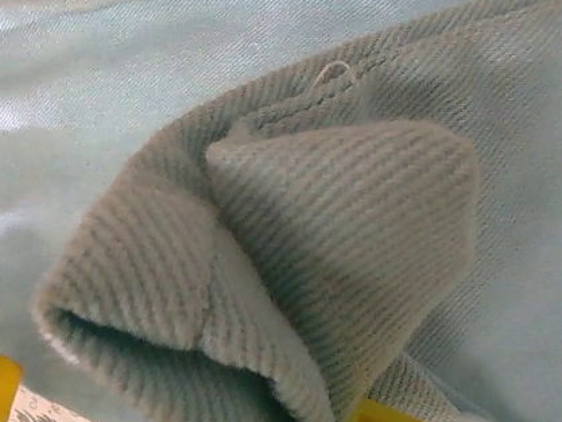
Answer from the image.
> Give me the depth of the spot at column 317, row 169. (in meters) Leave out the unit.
0.07
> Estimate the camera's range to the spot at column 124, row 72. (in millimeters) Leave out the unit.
244
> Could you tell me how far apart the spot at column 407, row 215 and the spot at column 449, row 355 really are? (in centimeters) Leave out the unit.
14
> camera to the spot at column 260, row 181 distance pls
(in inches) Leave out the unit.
3
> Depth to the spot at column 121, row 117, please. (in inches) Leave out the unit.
10
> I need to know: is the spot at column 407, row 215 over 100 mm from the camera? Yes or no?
No.
